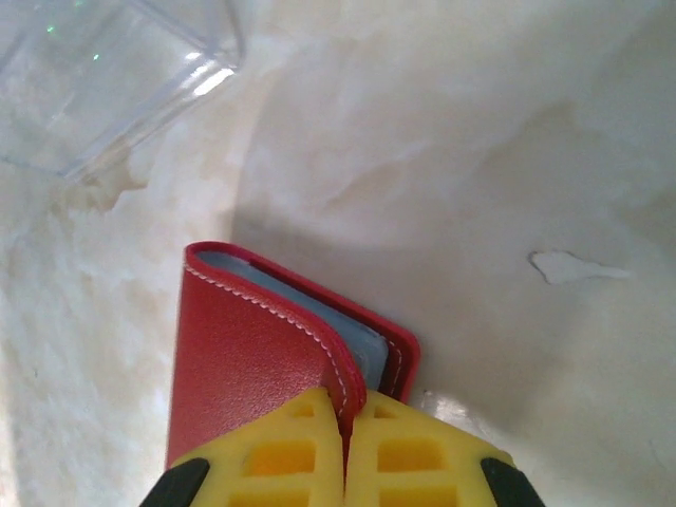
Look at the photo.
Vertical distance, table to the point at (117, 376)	0.0 cm
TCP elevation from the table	1.9 cm
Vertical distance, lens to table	9.0 cm
